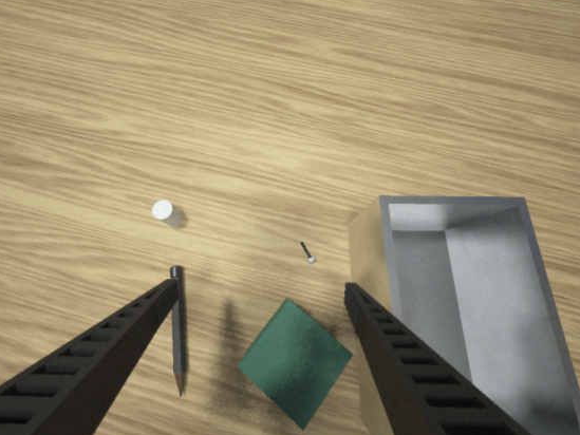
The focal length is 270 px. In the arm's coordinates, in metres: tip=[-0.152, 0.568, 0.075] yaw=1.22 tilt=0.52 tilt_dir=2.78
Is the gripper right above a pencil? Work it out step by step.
Pencil: at (179, 332)
Where the gripper would land: (266, 290)
Error right in the image ≈ -0.064 m
Error up in the image ≈ -0.031 m
Image right, in the arm's axes = (cos(yaw), sin(yaw)) = (cos(1.22), sin(1.22)) = (0.344, 0.939)
Image up, in the arm's axes = (-sin(yaw), cos(yaw)) = (-0.939, 0.344)
Move = error right × image right + error up × image up = -0.064 × (0.344, 0.939) + (-0.031) × (-0.939, 0.344) = (0.007, -0.071) m
New position = tip + move = (-0.152, 0.568) + (0.007, -0.071) = (-0.145, 0.497) m
Length of the move = √(0.007² + (-0.071)²) = 0.071 m
Lined up (within 0.02 m)? 0.071 ≥ 0.02, so no
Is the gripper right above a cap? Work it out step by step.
Cap: at (167, 213)
Where the gripper would land: (266, 290)
Error right in the image ≈ -0.079 m
Error up in the image ≈ 0.056 m
Image right, in the arm's axes = (cos(yaw), sin(yaw)) = (cos(1.22), sin(1.22)) = (0.344, 0.939)
Image up, in the arm's axes = (-sin(yaw), cos(yaw)) = (-0.939, 0.344)
Move = error right × image right + error up × image up = -0.079 × (0.344, 0.939) + 0.056 × (-0.939, 0.344) = (-0.080, -0.055) m
New position = tip + move = (-0.152, 0.568) + (-0.080, -0.055) = (-0.232, 0.513) m
Length of the move = √((-0.080)² + (-0.055)²) = 0.097 m
Lined up (within 0.02 m)? 0.097 ≥ 0.02, so no
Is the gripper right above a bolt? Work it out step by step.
Bolt: at (305, 249)
Where the gripper would land: (266, 290)
Error right in the image ≈ 0.032 m
Error up in the image ≈ 0.033 m
Image right, in the arm's axes = (cos(yaw), sin(yaw)) = (cos(1.22), sin(1.22)) = (0.344, 0.939)
Image up, in the arm's axes = (-sin(yaw), cos(yaw)) = (-0.939, 0.344)
Move = error right × image right + error up × image up = 0.032 × (0.344, 0.939) + 0.033 × (-0.939, 0.344) = (-0.020, 0.041) m
New position = tip + move = (-0.152, 0.568) + (-0.020, 0.041) = (-0.172, 0.609) m
Length of the move = √((-0.020)² + 0.041²) = 0.046 m
Lined up (within 0.02 m)? 0.046 ≥ 0.02, so no
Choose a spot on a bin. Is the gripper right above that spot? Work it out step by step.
Bin: at (471, 308)
Where the gripper would land: (266, 290)
Error right in the image ≈ 0.152 m
Error up in the image ≈ -0.010 m
Image right, in the arm's axes = (cos(yaw), sin(yaw)) = (cos(1.22), sin(1.22)) = (0.344, 0.939)
Image up, in the arm's axes = (-sin(yaw), cos(yaw)) = (-0.939, 0.344)
Move = error right × image right + error up × image up = 0.152 × (0.344, 0.939) + (-0.010) × (-0.939, 0.344) = (0.062, 0.139) m
New position = tip + move = (-0.152, 0.568) + (0.062, 0.139) = (-0.090, 0.707) m
Length of the move = √(0.062² + 0.139²) = 0.152 m
Lined up (within 0.02 m)? 0.152 ≥ 0.02, so no
